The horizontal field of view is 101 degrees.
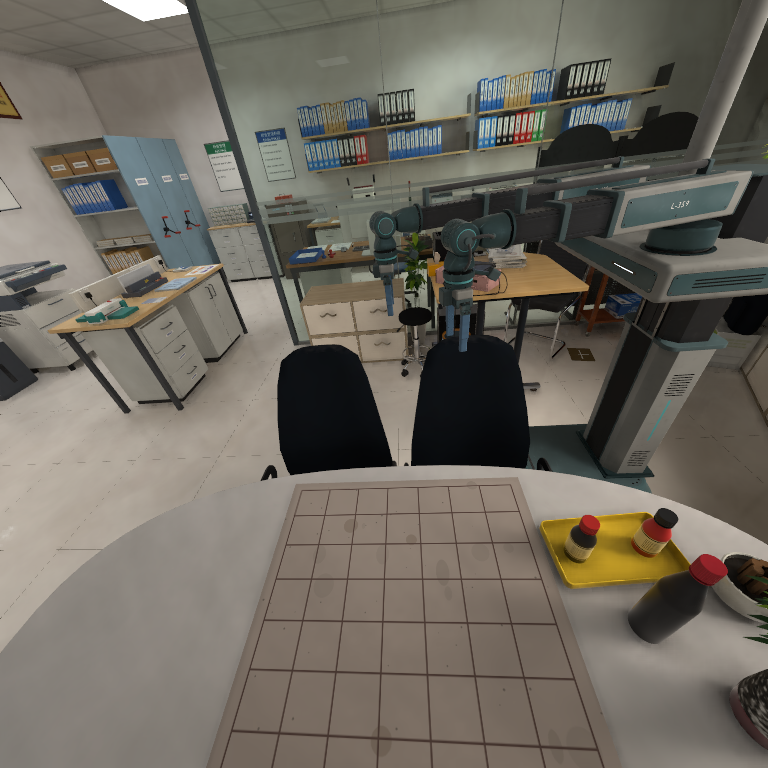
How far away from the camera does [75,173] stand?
3687 mm

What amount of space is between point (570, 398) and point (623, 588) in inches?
70.89

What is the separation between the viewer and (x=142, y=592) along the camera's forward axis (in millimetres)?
689

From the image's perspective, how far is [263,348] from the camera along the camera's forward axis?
10.762 ft

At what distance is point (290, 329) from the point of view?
314.4 centimetres

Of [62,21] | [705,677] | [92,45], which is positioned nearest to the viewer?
[705,677]

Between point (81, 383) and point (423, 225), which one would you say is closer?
point (423, 225)

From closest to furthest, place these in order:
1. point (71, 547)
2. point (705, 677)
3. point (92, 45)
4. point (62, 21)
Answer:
point (705, 677) → point (71, 547) → point (62, 21) → point (92, 45)

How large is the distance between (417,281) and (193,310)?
2012mm

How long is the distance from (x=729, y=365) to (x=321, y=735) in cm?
316.4

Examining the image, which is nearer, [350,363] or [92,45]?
[350,363]

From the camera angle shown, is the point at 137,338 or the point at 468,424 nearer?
the point at 468,424

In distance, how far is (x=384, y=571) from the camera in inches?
26.23

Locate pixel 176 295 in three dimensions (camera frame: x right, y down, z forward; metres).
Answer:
(-1.683, -0.718, 2.535)

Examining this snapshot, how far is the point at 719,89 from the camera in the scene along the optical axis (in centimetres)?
72.1

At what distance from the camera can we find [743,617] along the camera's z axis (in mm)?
547

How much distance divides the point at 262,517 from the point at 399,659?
1.474ft

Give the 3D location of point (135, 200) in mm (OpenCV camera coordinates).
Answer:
(-3033, -2240, 3816)

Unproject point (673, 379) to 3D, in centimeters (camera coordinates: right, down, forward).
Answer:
(98.0, -1.5, 105.8)

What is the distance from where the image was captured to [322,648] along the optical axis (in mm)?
572

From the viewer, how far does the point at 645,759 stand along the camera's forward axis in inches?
17.19

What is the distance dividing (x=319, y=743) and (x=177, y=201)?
589.6cm

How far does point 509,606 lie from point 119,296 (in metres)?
3.391
